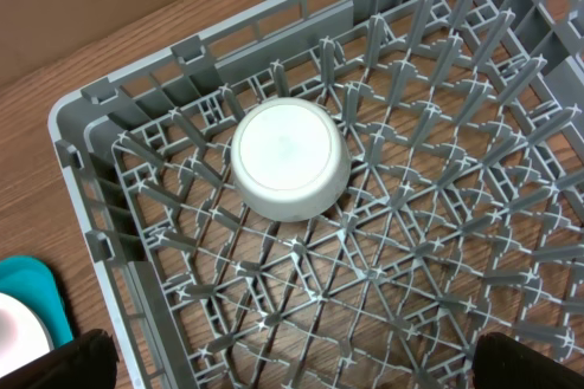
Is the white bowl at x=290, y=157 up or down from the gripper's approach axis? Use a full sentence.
In the gripper's frame, the vertical direction toward the white bowl at x=290, y=157 is down.
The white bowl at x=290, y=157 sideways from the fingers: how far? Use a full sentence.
For the fingers to line up with the white bowl at x=290, y=157, the hand should shift 0.2 in to the left.
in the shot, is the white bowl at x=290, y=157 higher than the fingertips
Yes.
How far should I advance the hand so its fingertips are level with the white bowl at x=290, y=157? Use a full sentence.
Only counting the approach direction, the white bowl at x=290, y=157 is forward of the fingertip plane by 9.9 in.
